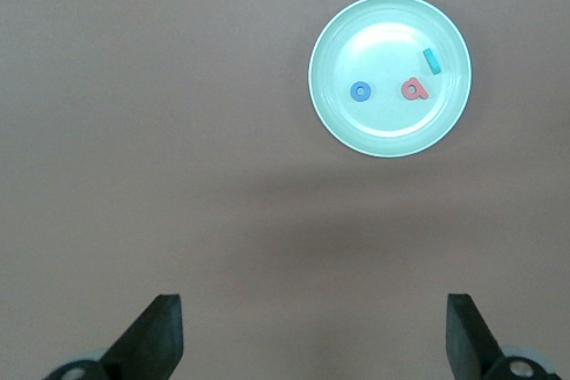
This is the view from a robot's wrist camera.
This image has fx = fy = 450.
Q1. Which way and how far, horizontally and vertically, to line the fingers up with the round pale mint-green plate near (385, 39)? [centimetres]
A1. 6.0 cm to the right, then 14.5 cm up

Q2. Report the distance the round pale mint-green plate near (385, 39) lies ahead of the fingertips along the gripper's heading. [centimetres]
A2. about 40.8 cm

